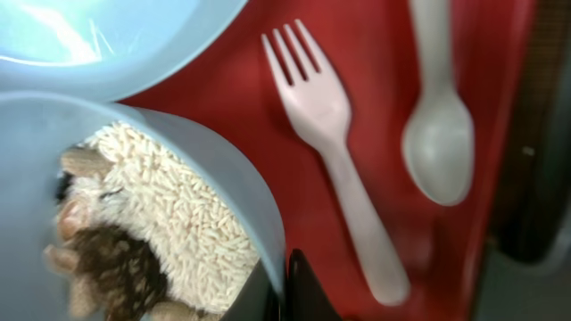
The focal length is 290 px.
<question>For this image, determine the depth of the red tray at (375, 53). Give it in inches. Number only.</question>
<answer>4.8</answer>
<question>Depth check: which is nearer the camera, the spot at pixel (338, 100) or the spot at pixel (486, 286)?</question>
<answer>spot at pixel (338, 100)</answer>
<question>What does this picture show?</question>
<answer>It shows a close-up view of a pale fork and spoon lying on a red surface, next to light-coloured dishes, one of which holds a mix of pale grains and brown and dark pieces.</answer>
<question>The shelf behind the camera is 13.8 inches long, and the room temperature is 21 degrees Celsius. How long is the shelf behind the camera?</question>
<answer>The shelf behind the camera is 13.8 inches long.</answer>
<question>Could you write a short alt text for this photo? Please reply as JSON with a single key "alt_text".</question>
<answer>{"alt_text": "Close-up of a fork and a spoon on a red surface beside pale dishes, one holding grain-like food"}</answer>
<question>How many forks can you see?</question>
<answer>There is one fork.</answer>
